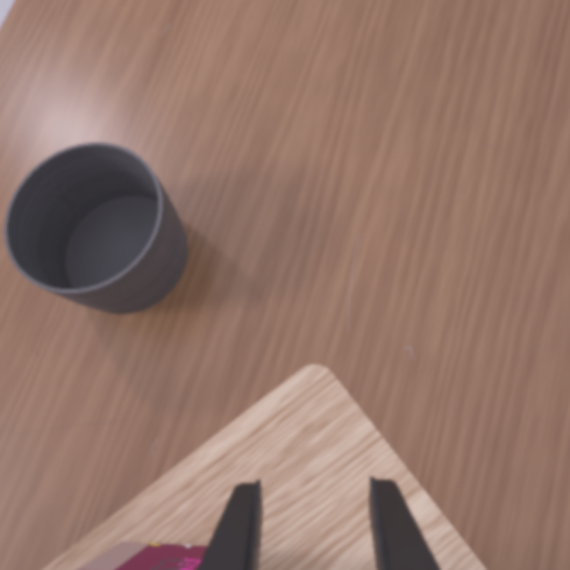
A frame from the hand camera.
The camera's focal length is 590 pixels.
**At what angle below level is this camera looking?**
69°

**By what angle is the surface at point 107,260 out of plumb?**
90°

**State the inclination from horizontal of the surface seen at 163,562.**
80°

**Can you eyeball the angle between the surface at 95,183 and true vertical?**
6°

